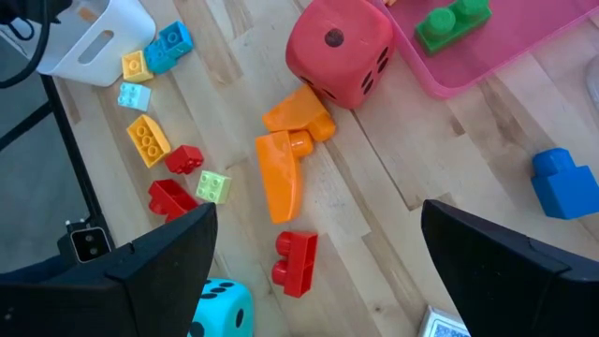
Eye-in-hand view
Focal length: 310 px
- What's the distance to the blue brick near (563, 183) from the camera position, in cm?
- 25.3 cm
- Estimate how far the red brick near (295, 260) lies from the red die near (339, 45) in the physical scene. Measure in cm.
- 21.1 cm
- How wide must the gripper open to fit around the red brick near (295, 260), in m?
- 0.041 m
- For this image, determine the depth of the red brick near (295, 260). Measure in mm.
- 312 mm
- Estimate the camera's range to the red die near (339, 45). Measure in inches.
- 10.5 in
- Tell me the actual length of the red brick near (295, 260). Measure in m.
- 0.066 m
